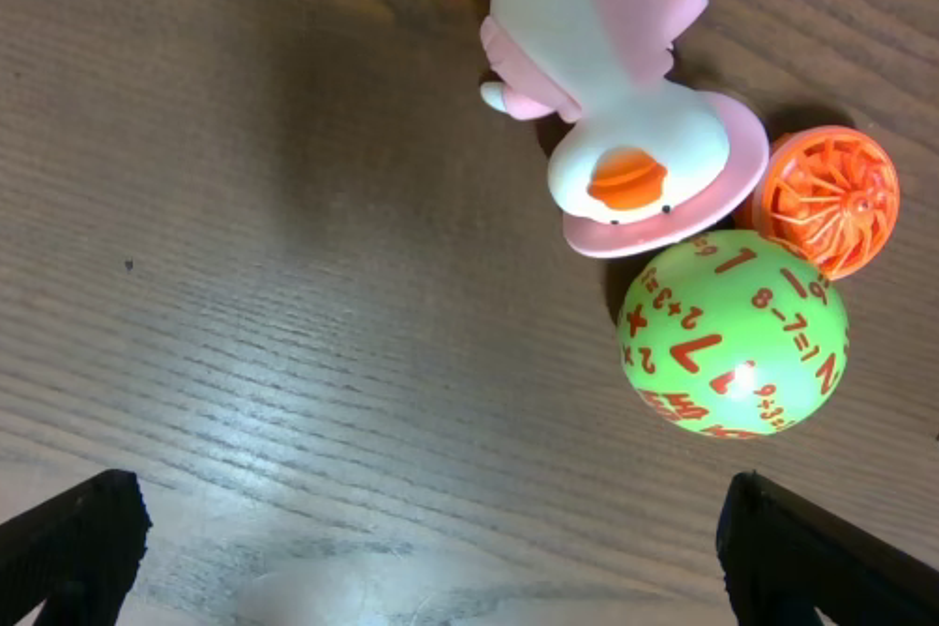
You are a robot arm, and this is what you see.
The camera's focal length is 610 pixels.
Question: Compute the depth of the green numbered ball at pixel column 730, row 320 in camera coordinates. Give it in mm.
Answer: 166 mm from the camera.

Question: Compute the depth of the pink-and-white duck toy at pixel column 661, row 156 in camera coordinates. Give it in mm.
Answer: 167 mm from the camera.

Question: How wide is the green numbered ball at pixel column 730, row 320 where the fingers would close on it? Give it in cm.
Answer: I'd say 6.1 cm.

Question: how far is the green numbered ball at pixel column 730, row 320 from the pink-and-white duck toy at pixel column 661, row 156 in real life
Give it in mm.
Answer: Close to 49 mm.

